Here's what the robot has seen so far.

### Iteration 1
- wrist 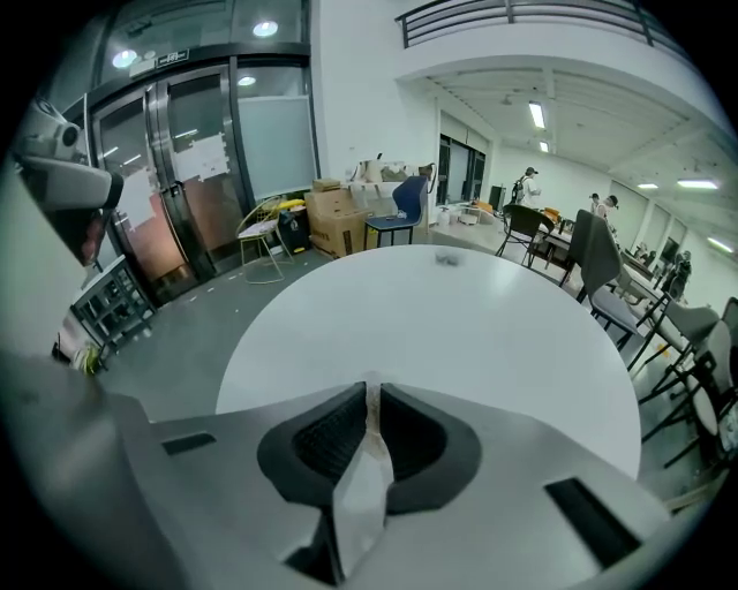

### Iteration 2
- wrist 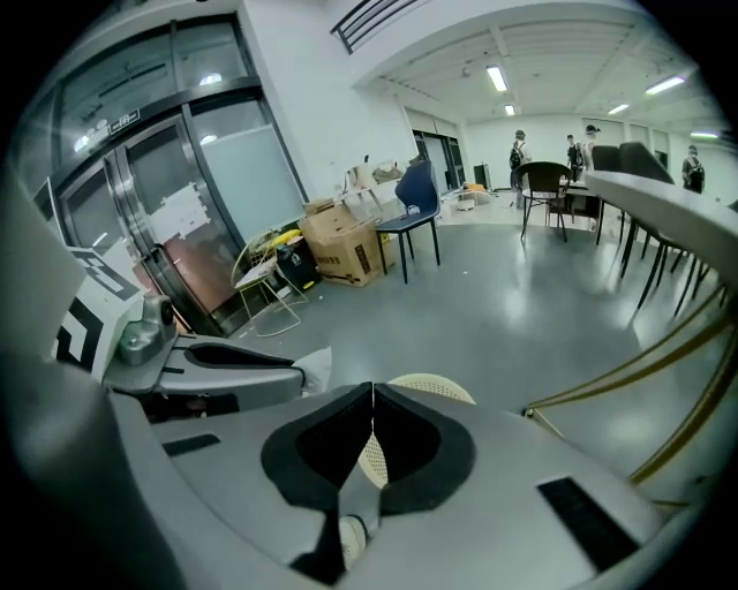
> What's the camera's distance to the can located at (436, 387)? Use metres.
0.40
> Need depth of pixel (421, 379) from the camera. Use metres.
0.42
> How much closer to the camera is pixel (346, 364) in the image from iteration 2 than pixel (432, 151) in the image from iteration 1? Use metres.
1.85
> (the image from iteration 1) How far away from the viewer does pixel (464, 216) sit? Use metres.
4.15
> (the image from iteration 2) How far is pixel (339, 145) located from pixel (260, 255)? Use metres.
1.66
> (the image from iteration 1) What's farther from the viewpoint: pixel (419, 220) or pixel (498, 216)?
pixel (498, 216)
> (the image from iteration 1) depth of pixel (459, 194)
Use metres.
4.64
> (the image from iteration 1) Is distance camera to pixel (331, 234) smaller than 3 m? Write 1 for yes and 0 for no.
1
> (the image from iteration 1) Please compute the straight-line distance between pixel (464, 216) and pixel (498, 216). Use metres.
2.23
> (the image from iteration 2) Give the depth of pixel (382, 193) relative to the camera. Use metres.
2.22
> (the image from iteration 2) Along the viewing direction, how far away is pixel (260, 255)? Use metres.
1.67
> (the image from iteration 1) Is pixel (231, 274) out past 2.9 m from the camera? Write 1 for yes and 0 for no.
0
